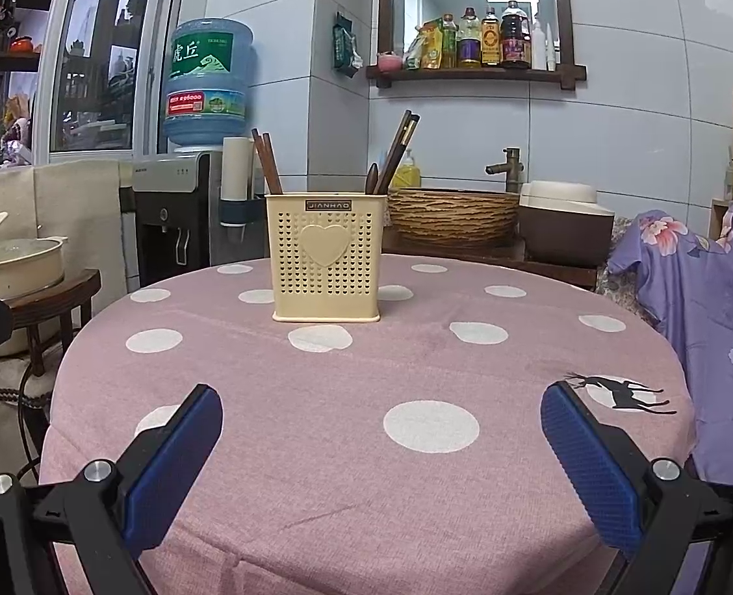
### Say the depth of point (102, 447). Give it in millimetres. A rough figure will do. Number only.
228

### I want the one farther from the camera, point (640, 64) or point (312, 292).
point (640, 64)

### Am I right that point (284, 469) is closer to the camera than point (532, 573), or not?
Nope.

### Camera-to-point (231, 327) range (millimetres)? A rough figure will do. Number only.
462

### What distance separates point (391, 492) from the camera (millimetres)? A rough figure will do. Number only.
218

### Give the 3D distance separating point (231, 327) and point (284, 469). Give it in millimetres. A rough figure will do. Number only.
262

